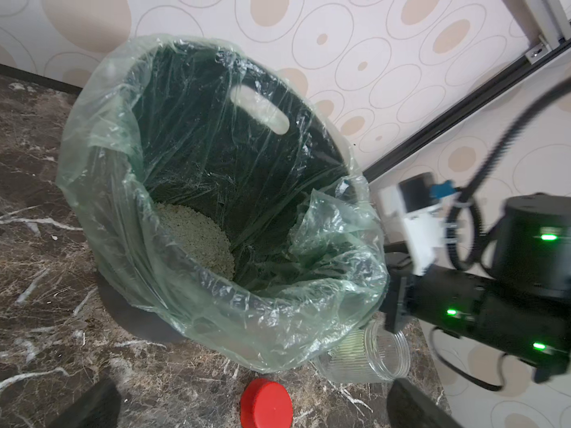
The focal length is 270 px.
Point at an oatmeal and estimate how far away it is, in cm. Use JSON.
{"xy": [195, 238], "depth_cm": 37.3}
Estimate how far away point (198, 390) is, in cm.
34.7
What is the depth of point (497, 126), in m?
0.62
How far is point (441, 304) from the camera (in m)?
0.25
